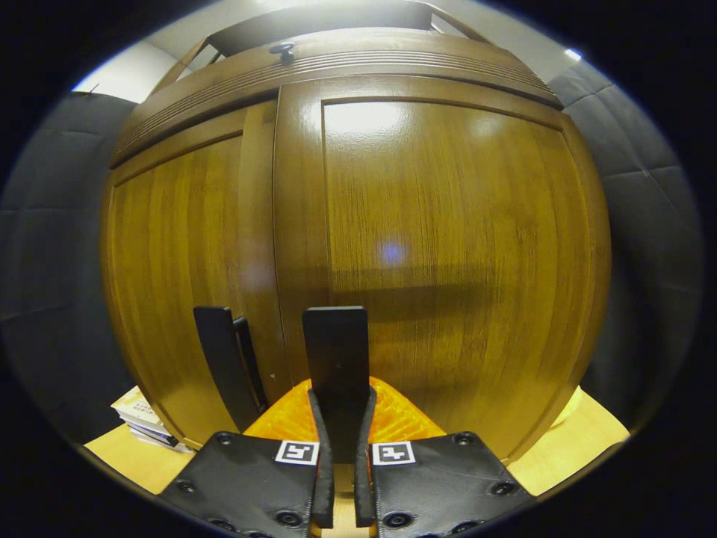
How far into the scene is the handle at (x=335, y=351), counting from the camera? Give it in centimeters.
10.8 cm
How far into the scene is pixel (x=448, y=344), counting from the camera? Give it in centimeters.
14.4 cm
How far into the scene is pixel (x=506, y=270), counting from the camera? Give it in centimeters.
13.6 cm
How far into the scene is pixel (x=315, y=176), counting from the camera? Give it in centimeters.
13.1 cm
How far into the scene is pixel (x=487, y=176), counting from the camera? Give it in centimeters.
12.9 cm
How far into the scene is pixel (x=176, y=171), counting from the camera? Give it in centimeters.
13.8 cm
